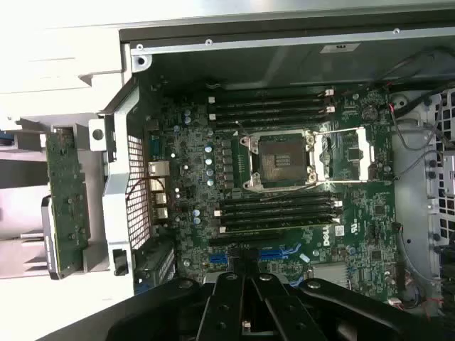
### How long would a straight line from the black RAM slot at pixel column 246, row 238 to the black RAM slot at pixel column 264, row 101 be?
17.2 cm

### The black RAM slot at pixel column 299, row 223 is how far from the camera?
34.9 cm

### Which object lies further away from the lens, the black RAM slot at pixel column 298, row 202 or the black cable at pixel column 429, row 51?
the black RAM slot

